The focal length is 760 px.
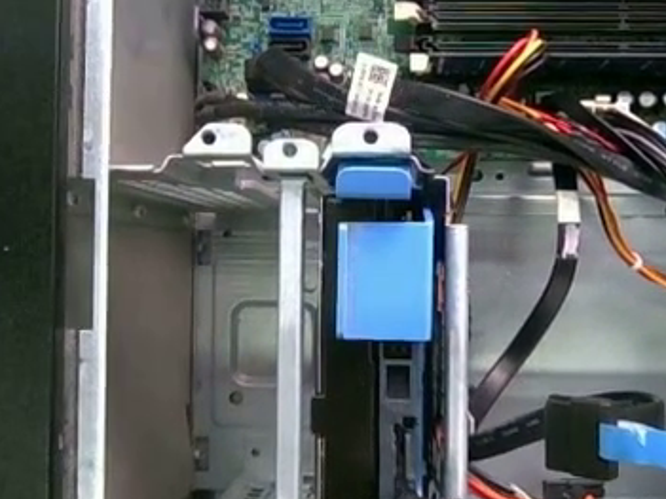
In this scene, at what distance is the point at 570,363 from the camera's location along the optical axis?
31.6 centimetres

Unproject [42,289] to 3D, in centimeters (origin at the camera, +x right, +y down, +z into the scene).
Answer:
(-5.9, 0.8, 15.5)

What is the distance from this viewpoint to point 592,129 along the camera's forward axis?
0.251 metres

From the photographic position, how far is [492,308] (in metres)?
0.318

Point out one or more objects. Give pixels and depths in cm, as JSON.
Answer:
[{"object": "disk", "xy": [386, 279], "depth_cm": 16.6}]

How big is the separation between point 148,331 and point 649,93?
0.208 metres

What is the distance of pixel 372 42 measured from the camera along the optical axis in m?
0.307

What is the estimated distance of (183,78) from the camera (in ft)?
0.952

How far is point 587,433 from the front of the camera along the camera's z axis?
13.7 cm

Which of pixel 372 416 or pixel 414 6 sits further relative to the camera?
pixel 414 6

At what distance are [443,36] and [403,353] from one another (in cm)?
17.0

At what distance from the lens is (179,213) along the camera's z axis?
11.68 inches

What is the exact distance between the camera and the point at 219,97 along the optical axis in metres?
0.277

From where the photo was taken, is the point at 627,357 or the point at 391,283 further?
the point at 627,357

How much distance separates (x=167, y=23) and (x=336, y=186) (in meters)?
0.140

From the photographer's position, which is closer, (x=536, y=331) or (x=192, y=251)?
(x=536, y=331)

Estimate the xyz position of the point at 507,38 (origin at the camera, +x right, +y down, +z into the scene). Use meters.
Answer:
(0.070, -0.084, 0.297)

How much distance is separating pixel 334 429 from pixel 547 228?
0.179m
